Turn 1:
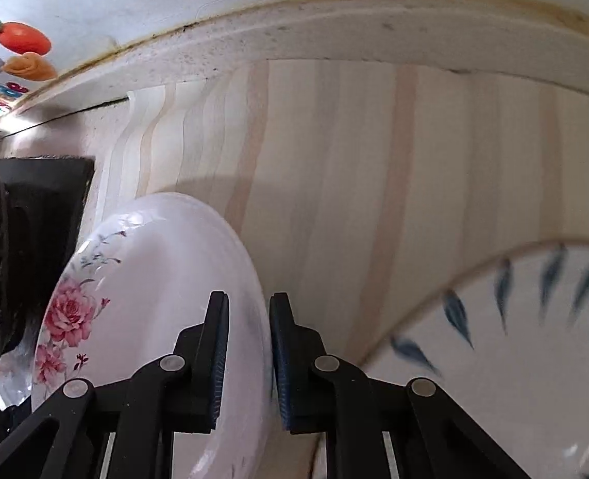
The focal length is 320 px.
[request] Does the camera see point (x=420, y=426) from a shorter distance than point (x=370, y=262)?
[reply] Yes
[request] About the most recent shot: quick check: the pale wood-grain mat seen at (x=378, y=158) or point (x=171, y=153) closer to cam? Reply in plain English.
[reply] Going with the pale wood-grain mat seen at (x=378, y=158).
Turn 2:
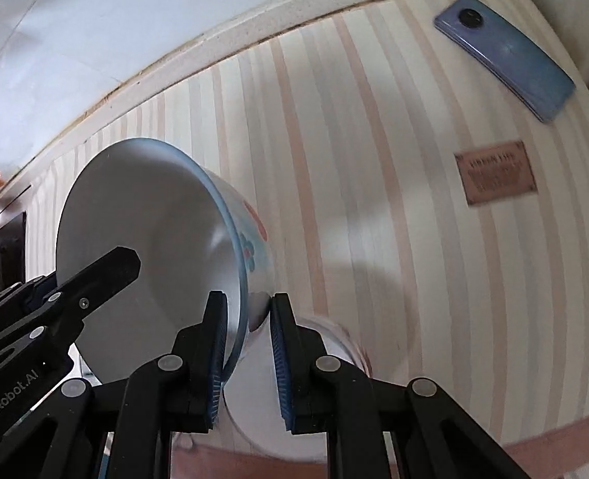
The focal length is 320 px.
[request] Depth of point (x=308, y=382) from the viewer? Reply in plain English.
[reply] Roughly 0.076 metres.
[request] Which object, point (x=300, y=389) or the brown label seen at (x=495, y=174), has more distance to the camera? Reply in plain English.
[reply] The brown label seen at (x=495, y=174), it's more distant.
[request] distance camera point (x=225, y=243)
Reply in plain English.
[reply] It's 0.153 metres away.
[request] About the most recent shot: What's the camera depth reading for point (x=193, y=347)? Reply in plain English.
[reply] Looks like 0.083 metres.
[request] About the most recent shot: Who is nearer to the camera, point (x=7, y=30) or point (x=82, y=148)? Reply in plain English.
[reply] Point (x=7, y=30) is closer to the camera.
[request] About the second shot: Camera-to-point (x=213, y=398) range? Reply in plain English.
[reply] It's roughly 0.069 metres from the lens.
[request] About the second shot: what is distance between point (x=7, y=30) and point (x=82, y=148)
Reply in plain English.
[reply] ~0.281 metres
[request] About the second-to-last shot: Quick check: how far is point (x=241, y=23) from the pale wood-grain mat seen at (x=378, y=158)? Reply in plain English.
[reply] Looks like 0.095 metres.
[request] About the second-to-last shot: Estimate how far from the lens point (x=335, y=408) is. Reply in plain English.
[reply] That's 0.066 metres.
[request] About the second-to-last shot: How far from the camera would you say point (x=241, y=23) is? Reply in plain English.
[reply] Close to 0.131 metres.
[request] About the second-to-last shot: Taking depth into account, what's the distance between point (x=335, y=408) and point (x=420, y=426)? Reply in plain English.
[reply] Best guess: 0.021 metres.
